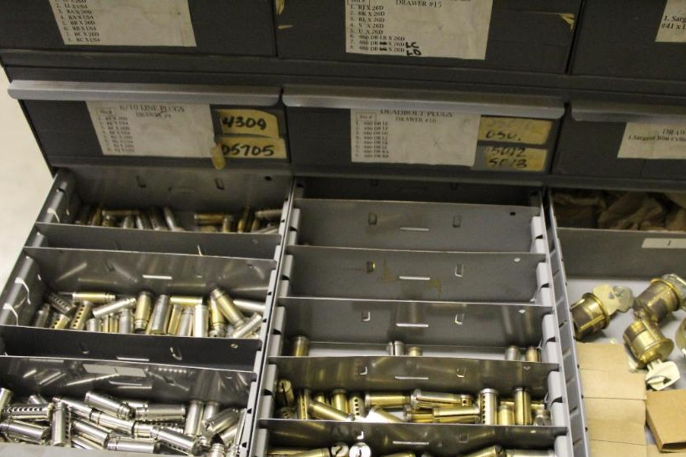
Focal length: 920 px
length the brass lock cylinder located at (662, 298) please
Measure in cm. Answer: 5.2 centimeters
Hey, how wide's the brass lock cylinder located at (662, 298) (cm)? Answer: 3.2 centimeters
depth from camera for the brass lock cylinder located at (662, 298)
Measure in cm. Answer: 79.4 centimeters
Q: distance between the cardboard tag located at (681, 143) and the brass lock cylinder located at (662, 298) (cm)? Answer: 13.5 centimeters
